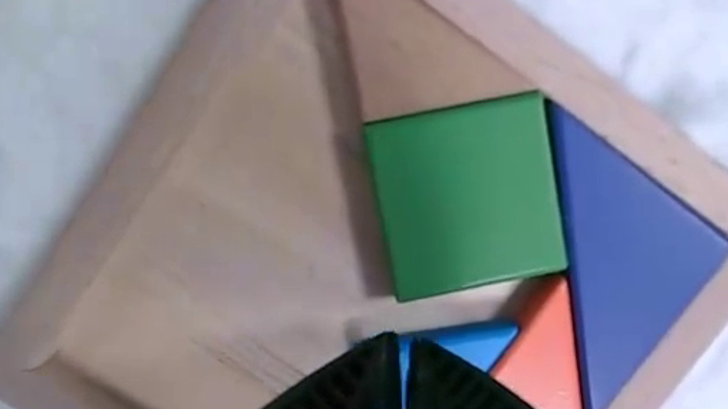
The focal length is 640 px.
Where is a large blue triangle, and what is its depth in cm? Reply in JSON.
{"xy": [641, 251], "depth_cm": 12.8}
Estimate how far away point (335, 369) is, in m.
0.12
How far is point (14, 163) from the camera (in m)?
0.13
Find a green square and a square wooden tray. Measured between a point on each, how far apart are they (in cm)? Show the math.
Green square: at (465, 175), depth ≈ 12.3 cm
Square wooden tray: at (218, 265), depth ≈ 13.1 cm
Difference across the image ≈ 5.3 cm
Depth difference = 13.1 − 12.3 = 0.8 cm
Straight-line distance = √(difference across the image² + depth difference²) = √(5.3² + 0.8²) = 5.4 cm
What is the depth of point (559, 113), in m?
0.12
